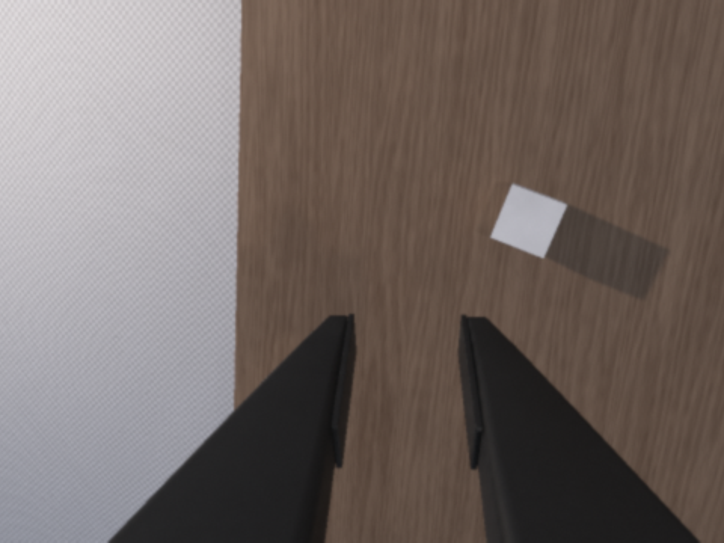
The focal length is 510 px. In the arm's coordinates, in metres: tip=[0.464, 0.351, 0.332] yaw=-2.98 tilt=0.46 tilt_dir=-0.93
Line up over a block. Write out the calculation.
Block: at (528, 220)
Where the gripper would land: (496, 215)
Error right in the picture: about 0.026 m
Error up in the picture: about 0.000 m
Picture right, in the arm's axes = (cos(yaw), sin(yaw)) = (cos(-2.98), sin(-2.98)) = (-0.987, -0.161)
Picture up, in the arm's axes = (-sin(yaw), cos(yaw)) = (0.161, -0.987)
Move = error right * picture right + error up * picture up = 0.026 * (-0.987, -0.161) + 0.000 * (0.161, -0.987) = (-0.026, -0.004) m
Target = tip + move = (0.464, 0.351) + (-0.026, -0.004) = (0.438, 0.347) m
Length of the move = sqrt((-0.026)^2 + (-0.004)^2) = 0.026 m
Lined up to begin with (within 0.02 m)? 0.026 >= 0.02, so no
